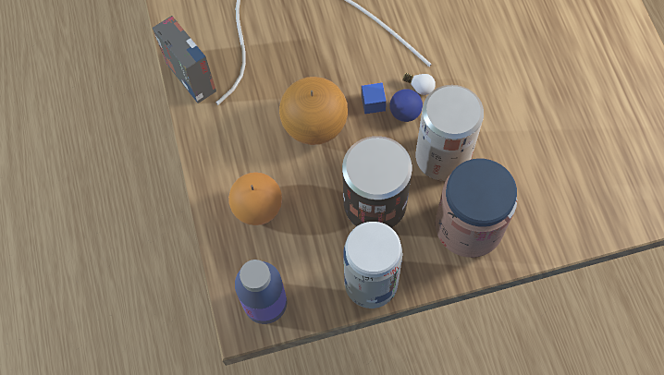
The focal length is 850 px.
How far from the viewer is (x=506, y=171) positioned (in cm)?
89.4

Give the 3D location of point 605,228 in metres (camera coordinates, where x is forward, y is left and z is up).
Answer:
(0.984, -0.317, -0.048)

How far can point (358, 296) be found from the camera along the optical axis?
92.0 centimetres

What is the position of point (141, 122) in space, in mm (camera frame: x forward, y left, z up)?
(1859, 414, 142)

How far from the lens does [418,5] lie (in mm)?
1110

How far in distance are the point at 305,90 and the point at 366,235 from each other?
215 mm

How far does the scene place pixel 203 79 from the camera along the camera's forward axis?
1.026 meters

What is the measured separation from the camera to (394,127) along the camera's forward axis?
104.2 centimetres

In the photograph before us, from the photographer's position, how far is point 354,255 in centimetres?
84.4

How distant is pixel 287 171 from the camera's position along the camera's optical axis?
102.2 cm

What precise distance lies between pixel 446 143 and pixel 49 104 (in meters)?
1.225

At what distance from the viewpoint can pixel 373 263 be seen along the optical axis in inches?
33.07

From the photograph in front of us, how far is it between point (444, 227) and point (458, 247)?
0.106 feet

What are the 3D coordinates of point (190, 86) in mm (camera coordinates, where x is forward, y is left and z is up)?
(1026, 169, 121)

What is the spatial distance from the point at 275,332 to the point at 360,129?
10.56 inches

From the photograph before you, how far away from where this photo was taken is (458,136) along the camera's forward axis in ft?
2.958

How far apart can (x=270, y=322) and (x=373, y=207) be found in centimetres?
17.5
